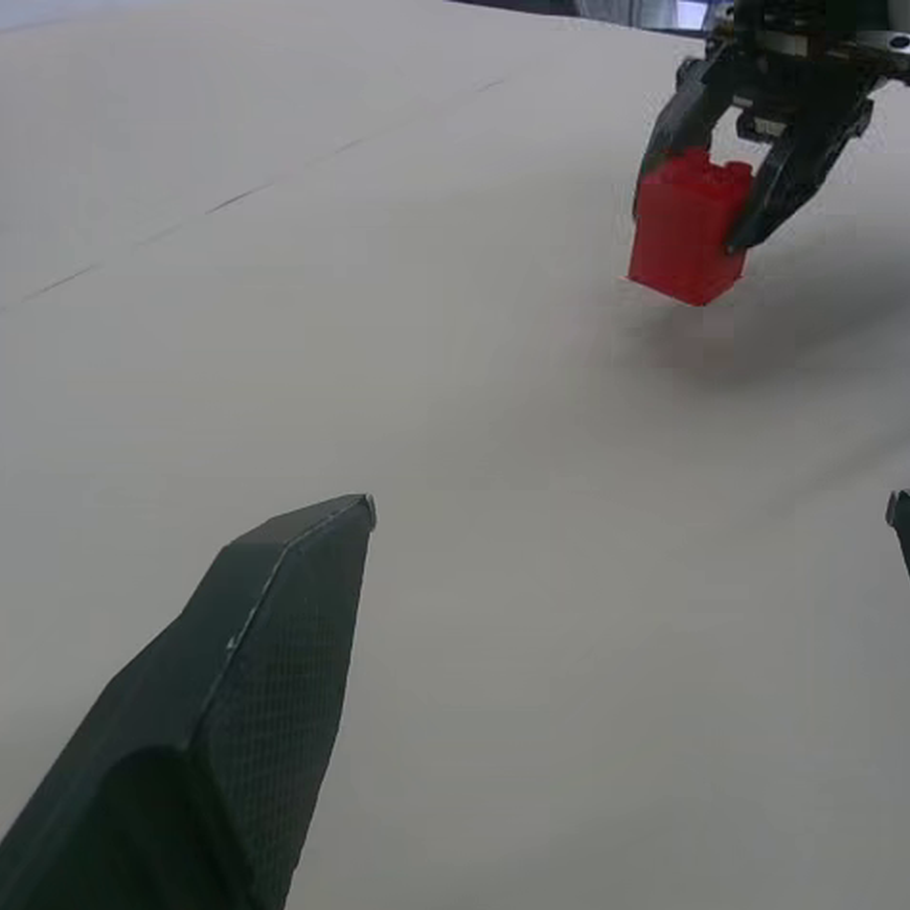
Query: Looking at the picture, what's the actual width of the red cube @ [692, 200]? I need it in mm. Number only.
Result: 34
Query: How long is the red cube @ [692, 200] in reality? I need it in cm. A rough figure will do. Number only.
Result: 6
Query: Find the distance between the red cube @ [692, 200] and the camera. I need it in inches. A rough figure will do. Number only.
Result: 11
